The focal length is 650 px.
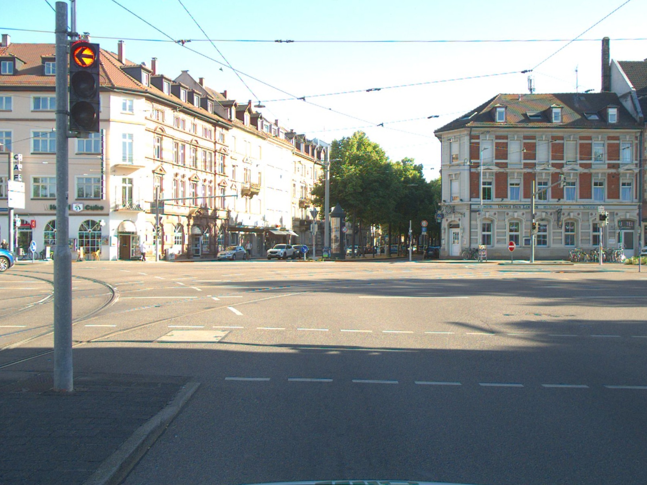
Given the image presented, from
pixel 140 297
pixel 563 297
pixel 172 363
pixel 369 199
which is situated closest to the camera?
pixel 172 363

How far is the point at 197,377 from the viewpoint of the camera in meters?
7.07

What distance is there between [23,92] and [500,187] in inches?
1678

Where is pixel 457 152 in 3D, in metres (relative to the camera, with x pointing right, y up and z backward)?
(12.06, 7.68, -58.68)

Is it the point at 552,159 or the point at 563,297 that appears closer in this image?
the point at 563,297

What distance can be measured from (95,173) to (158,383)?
54.4 m

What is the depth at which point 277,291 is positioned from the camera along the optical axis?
1814 centimetres

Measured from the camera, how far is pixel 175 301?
49.7 ft

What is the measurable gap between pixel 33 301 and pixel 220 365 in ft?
31.0

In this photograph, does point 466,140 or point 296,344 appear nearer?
point 296,344

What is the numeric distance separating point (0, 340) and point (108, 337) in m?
1.44

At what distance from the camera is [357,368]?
7.63 m

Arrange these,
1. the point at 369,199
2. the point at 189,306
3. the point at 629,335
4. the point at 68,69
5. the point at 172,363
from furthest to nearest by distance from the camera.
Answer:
the point at 369,199
the point at 189,306
the point at 629,335
the point at 172,363
the point at 68,69

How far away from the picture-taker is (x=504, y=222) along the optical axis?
57651 mm

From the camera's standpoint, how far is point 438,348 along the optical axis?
356 inches

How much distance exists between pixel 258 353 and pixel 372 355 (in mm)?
1466

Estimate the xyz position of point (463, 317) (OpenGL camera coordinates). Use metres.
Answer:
(2.75, -1.39, -12.77)

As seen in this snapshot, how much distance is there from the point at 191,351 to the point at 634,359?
5855 mm

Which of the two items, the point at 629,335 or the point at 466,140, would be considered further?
the point at 466,140

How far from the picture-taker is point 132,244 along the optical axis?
193ft

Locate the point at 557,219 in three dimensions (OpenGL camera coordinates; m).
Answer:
(20.78, 1.92, -57.62)

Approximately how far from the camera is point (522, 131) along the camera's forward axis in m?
57.7

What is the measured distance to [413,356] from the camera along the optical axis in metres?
8.50
